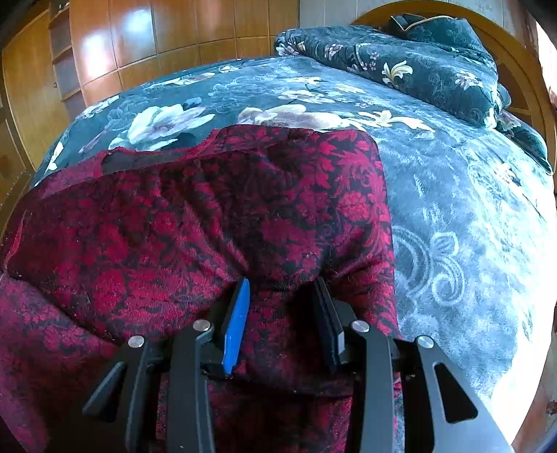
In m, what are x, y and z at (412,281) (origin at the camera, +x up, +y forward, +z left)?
(-0.035, 0.122, -0.087)

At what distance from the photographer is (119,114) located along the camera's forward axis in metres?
0.39

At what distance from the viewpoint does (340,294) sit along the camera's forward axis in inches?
4.19

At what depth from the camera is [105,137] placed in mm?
285

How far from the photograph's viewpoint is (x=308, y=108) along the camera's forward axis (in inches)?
13.11

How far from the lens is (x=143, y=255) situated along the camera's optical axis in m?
0.10

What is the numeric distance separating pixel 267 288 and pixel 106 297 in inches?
3.40

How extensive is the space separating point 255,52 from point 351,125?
6.948 feet

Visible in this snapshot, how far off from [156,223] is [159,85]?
0.81 meters

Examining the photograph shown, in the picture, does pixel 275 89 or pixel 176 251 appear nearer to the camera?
pixel 176 251

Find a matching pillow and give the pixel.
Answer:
(423, 62)

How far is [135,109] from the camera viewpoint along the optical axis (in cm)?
40.8

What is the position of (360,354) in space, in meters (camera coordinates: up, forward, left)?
(-0.044, 0.063, -0.028)

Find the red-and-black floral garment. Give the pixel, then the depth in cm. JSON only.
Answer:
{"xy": [206, 213], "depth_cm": 11.9}

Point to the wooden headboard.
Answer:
(513, 62)

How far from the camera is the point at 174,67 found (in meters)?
1.39

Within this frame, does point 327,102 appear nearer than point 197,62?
Yes

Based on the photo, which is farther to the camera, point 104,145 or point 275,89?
point 275,89

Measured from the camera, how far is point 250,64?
73.4cm

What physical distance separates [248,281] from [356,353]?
0.210 feet
